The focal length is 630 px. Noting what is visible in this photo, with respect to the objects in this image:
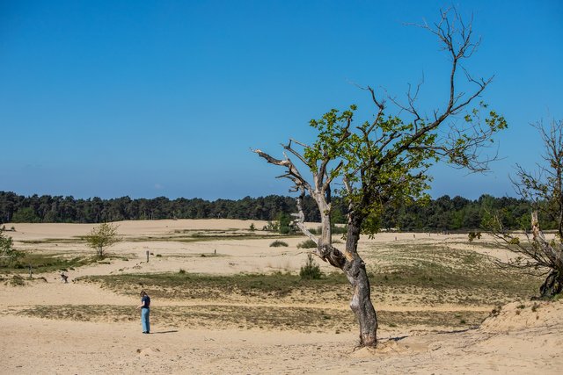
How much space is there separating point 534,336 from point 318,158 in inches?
278

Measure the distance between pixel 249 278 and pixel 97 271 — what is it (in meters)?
12.8

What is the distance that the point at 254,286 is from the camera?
3819 centimetres

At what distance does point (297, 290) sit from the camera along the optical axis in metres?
37.2

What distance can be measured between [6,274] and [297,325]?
25.5 m

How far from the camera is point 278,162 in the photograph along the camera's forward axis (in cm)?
1866

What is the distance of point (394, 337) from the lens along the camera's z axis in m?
20.5

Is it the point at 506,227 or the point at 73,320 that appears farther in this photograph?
the point at 73,320

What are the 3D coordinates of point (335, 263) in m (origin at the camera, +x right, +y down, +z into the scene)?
(1.51, 2.14, 17.66)

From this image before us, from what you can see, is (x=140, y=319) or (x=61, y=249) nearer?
(x=140, y=319)

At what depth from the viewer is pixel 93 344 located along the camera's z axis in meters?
22.4

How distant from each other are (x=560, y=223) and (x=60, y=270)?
123ft

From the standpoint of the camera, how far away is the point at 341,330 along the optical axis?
2623 centimetres

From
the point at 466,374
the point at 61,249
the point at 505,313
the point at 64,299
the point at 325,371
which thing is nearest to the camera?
the point at 466,374

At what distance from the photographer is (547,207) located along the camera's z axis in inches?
766

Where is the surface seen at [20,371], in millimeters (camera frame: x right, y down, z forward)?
(-7421, 5231, 18000)

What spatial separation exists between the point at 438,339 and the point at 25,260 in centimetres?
5180

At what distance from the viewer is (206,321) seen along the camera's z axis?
27.5m

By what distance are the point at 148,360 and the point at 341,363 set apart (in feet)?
20.8

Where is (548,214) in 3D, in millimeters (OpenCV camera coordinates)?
(8177, 835, 19375)

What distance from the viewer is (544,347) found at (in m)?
14.0

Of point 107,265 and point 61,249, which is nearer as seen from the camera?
point 107,265

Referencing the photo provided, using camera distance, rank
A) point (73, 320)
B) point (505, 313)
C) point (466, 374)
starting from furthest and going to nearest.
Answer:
point (73, 320) → point (505, 313) → point (466, 374)
